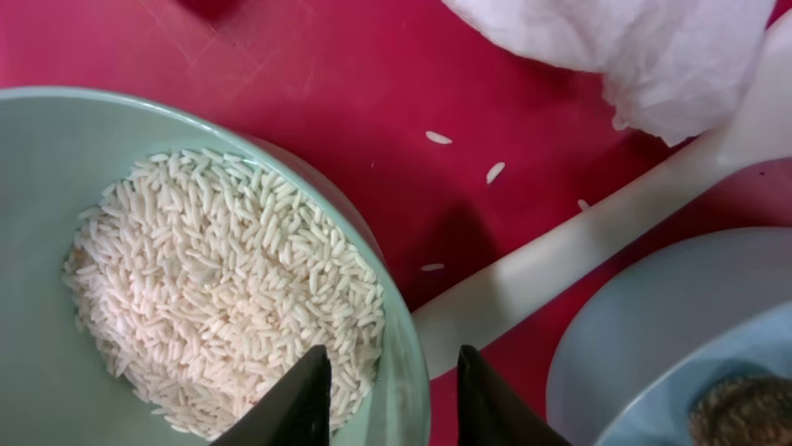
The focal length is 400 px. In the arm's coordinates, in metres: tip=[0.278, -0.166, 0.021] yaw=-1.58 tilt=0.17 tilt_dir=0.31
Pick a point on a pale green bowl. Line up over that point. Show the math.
Pale green bowl: pixel (58, 377)
Spot straight below the gripper: (396, 332)
Gap right in the image: about -0.098 m
Gap up in the image: about -0.016 m
Image right, in the arm's axes = (cos(yaw), sin(yaw)) = (cos(-1.58), sin(-1.58)) = (-0.009, -1.000)
Image up, in the arm's axes = (-sin(yaw), cos(yaw)) = (1.000, -0.009)
Move = gap right * image right + gap up * image up = -0.098 * (-0.009, -1.000) + (-0.016) * (1.000, -0.009) = (-0.015, 0.098) m
New position = tip + move = (0.278, -0.166) + (-0.015, 0.098) = (0.263, -0.068) m
Length of the move = sqrt((-0.015)^2 + 0.098^2) = 0.099 m
Lined up before the move (within 0.02 m)? 0.099 >= 0.02, so no
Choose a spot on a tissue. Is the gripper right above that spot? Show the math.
Tissue: pixel (672, 48)
Spot straight below the gripper: (396, 332)
Gap right in the image: about 0.042 m
Gap up in the image: about 0.068 m
Image right, in the arm's axes = (cos(yaw), sin(yaw)) = (cos(-1.58), sin(-1.58)) = (-0.009, -1.000)
Image up, in the arm's axes = (-sin(yaw), cos(yaw)) = (1.000, -0.009)
Move = gap right * image right + gap up * image up = 0.042 * (-0.009, -1.000) + 0.068 * (1.000, -0.009) = (0.068, -0.043) m
New position = tip + move = (0.278, -0.166) + (0.068, -0.043) = (0.346, -0.209) m
Length of the move = sqrt(0.068^2 + (-0.043)^2) = 0.080 m
Lined up (within 0.02 m)? 0.080 >= 0.02, so no
